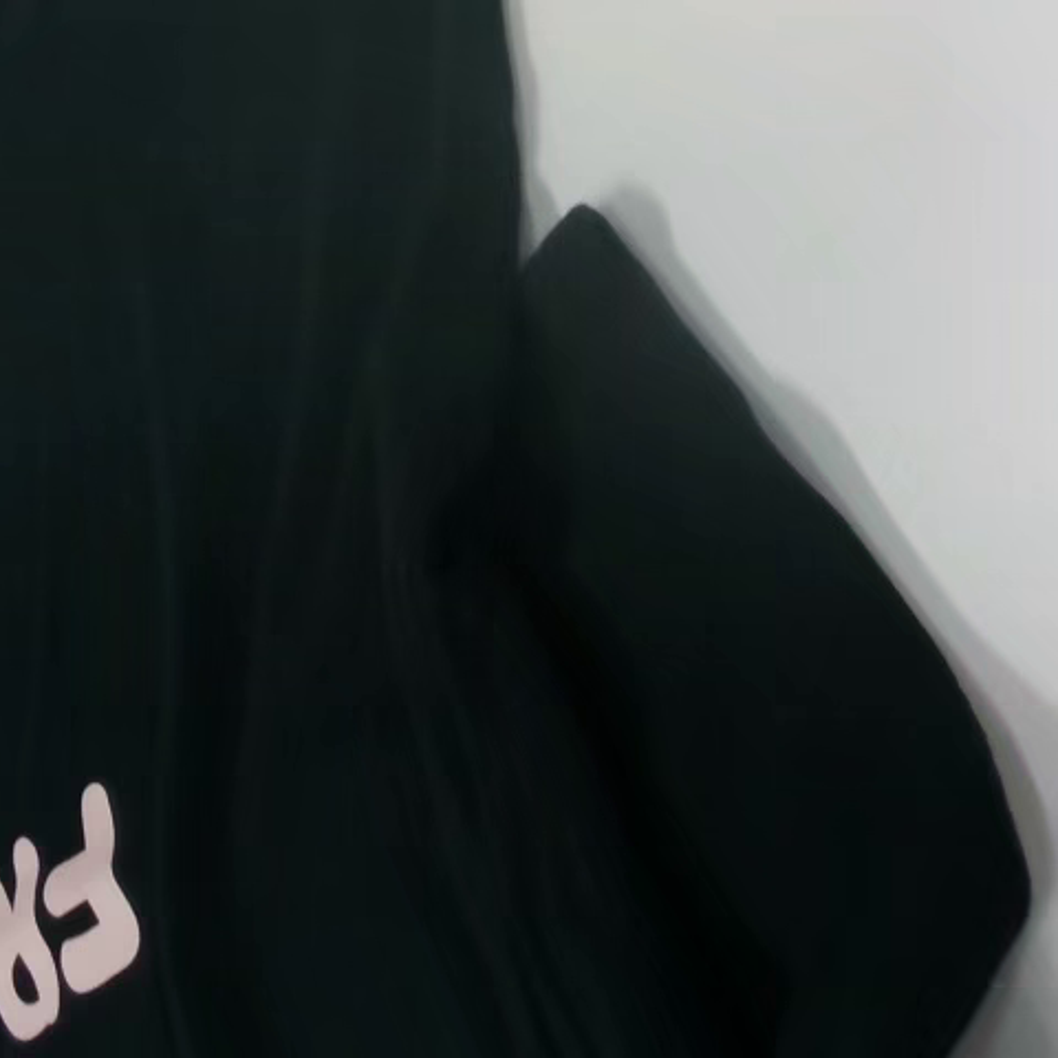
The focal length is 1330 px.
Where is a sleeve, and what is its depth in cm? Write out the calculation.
Location: (790, 726)
Opposite edges: (598, 714), (881, 571)
Apparent span = sqrt((881 - 598)**2 + (714 - 571)**2) = 317 px
Real span ~ 5.2 cm
Depth = focal length * real span / apparent span = 1330 * 5.2 / 317 = 21.8 cm
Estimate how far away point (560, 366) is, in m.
0.243
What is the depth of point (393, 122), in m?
0.283
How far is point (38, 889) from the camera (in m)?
0.354
